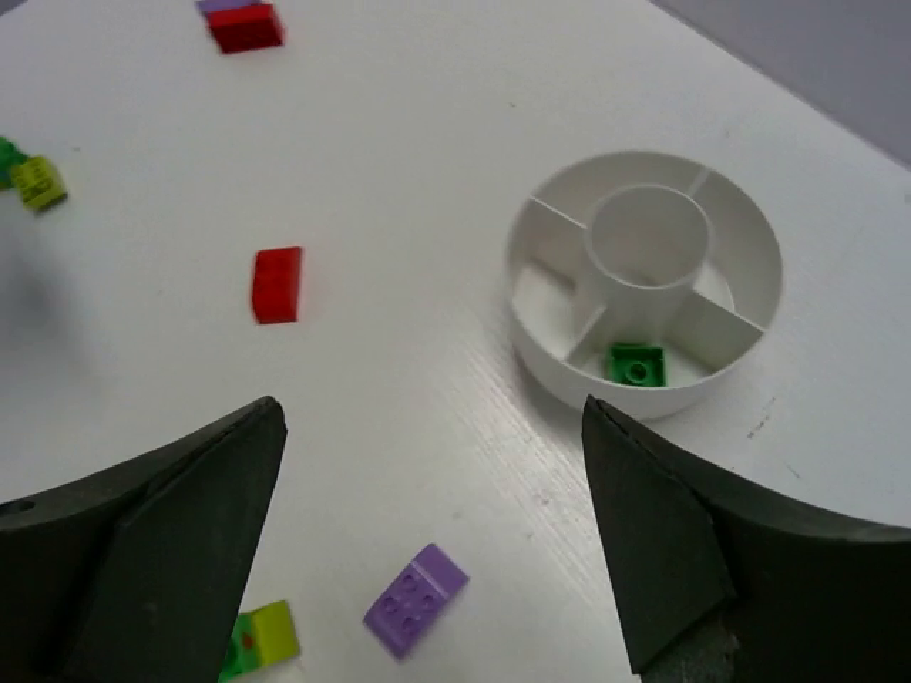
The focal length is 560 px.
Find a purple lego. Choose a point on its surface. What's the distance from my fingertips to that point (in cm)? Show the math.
Where the fingertips would meet: at (432, 412), depth: about 14.9 cm
Purple lego: at (400, 618), depth: about 32.0 cm
Ahead = object depth - fingertip depth = 32.0 - 14.9 = 17.1 cm
Right of the fingertips: about -2.6 cm
Down from the fingertips: about 13.8 cm
Straight-line distance = sqrt(ahead^2 + right^2 + down^2) = sqrt(17.1^2 + (-2.6)^2 + 13.8^2) = 22.1 cm
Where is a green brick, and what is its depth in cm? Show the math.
Location: (634, 366)
Opposite edges: (605, 365), (664, 365)
Span in pixels = 664 - 605 = 59 px
Real span: about 3.4 cm
Depth = focal length * real span / span in pixels = 560 * 3.4 / 59 = 32.3 cm
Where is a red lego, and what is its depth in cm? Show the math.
Location: (276, 269)
Opposite edges: (272, 321), (279, 249)
Span in pixels = sqrt((279 - 272)^2 + (321 - 249)^2) = 72 px
Real span: about 5.6 cm
Depth = focal length * real span / span in pixels = 560 * 5.6 / 72 = 43.6 cm
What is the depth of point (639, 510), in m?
0.105
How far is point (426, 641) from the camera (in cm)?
33.2
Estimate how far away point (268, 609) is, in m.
0.334
